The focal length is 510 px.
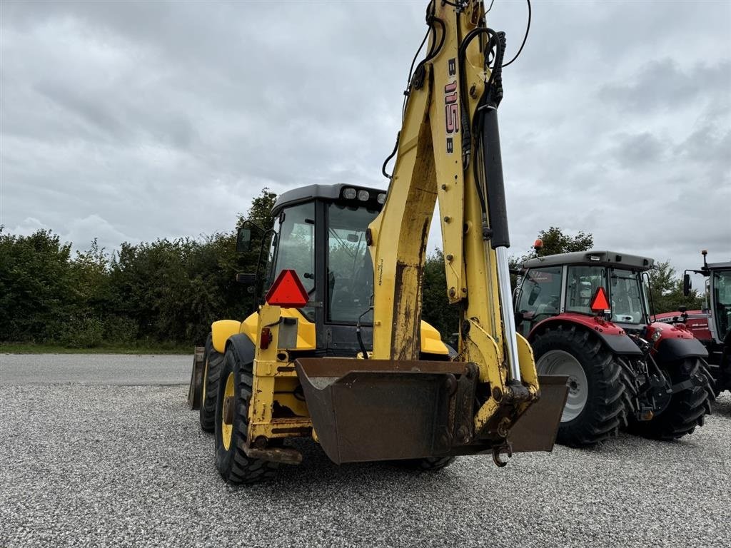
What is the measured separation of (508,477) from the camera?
420cm

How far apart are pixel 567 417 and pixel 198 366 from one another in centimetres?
437

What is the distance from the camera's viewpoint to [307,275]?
13.5 ft

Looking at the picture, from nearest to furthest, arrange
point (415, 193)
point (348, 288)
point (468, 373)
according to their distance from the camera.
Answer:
point (468, 373), point (415, 193), point (348, 288)

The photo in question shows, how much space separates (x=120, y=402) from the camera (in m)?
6.77

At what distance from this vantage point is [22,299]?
54.9ft

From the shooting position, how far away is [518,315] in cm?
730

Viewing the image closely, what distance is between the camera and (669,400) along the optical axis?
5785mm

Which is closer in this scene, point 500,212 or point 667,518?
point 500,212

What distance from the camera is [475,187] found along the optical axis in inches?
113

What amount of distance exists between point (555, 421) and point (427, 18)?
263 cm

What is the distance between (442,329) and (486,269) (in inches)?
486

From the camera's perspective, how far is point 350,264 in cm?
418

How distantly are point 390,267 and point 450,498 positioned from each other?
5.68ft

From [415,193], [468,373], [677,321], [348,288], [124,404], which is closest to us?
[468,373]

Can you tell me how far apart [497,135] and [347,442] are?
1.80 meters

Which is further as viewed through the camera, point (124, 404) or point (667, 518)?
point (124, 404)

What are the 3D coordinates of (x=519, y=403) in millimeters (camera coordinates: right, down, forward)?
(755, 636, 2500)

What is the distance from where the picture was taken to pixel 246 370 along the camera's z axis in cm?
366

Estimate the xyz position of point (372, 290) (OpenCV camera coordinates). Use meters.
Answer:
(0.06, 0.14, 4.19)

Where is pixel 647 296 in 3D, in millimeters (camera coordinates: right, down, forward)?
(3971, 316, 7168)

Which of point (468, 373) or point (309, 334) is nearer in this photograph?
point (468, 373)

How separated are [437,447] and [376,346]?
3.02ft
